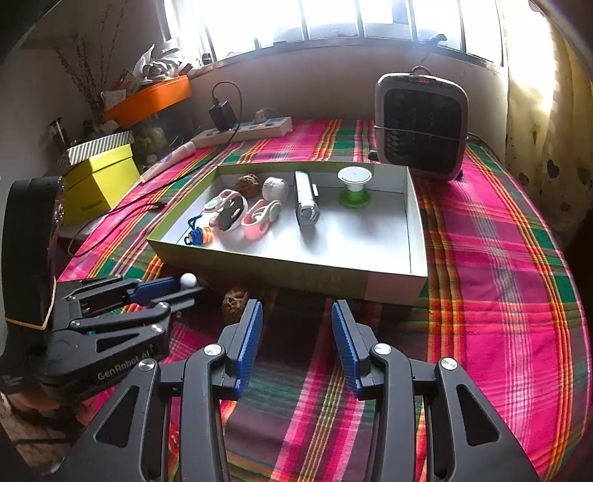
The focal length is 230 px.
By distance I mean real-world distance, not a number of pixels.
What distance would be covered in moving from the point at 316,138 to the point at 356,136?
7.7 cm

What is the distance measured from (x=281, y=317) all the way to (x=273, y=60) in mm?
614

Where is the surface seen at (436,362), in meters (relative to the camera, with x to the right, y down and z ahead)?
(0.091, 0.074, 0.113)

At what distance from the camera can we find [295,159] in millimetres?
332

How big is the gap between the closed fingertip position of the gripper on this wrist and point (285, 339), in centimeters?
3.1

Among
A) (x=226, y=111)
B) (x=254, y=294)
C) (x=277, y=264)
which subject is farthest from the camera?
(x=226, y=111)

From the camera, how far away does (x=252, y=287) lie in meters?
0.178

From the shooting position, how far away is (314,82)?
1.528 ft

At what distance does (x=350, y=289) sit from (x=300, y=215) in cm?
8.9

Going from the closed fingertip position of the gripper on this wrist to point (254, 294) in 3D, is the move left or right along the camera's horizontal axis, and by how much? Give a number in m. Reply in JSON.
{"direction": "left", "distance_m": 0.033}

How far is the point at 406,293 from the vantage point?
0.445 feet

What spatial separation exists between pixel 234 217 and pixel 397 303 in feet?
0.540

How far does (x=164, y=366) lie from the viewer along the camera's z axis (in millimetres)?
69

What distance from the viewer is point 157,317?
11.4cm

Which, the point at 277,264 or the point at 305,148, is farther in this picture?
the point at 305,148

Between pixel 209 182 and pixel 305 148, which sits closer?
pixel 209 182

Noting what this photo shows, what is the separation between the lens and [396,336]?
133mm

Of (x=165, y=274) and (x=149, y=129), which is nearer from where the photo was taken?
(x=165, y=274)

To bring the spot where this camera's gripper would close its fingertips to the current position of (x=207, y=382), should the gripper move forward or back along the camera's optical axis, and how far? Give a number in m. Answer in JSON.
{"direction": "back", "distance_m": 0.069}

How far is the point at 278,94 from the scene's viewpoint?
0.508m

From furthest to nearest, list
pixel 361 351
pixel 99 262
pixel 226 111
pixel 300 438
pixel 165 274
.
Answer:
1. pixel 226 111
2. pixel 99 262
3. pixel 165 274
4. pixel 300 438
5. pixel 361 351

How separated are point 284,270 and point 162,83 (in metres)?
0.602

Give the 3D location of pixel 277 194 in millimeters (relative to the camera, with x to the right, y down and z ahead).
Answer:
(-18, -57, 240)

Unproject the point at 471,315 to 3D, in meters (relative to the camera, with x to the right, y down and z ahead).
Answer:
(0.132, 0.050, 0.126)

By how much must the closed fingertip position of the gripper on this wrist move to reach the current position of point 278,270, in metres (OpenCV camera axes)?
(-0.012, -0.021, 0.026)

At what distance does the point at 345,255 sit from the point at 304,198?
0.213 feet

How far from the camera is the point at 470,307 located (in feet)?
0.430
